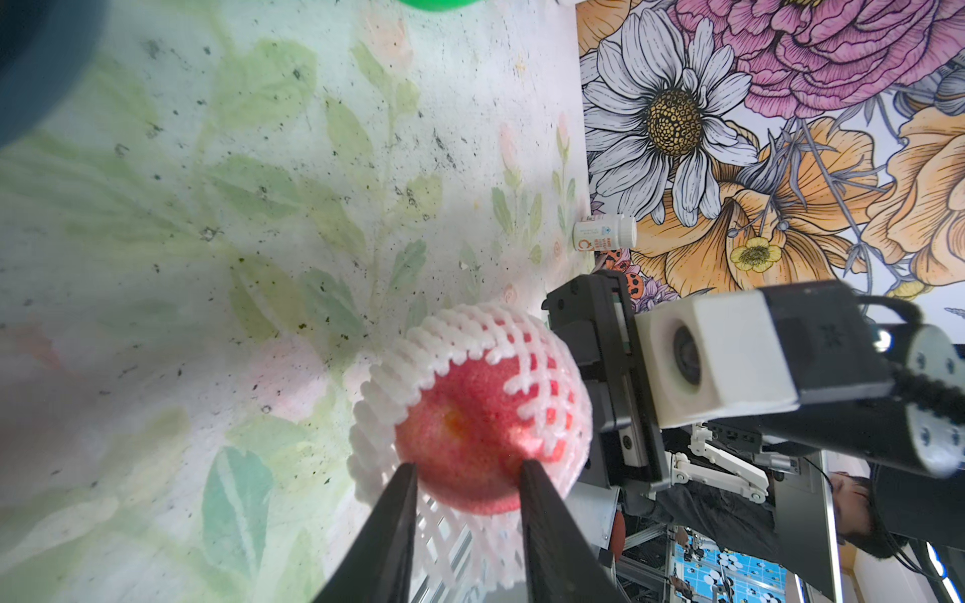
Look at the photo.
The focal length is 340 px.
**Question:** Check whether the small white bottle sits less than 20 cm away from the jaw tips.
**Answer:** No.

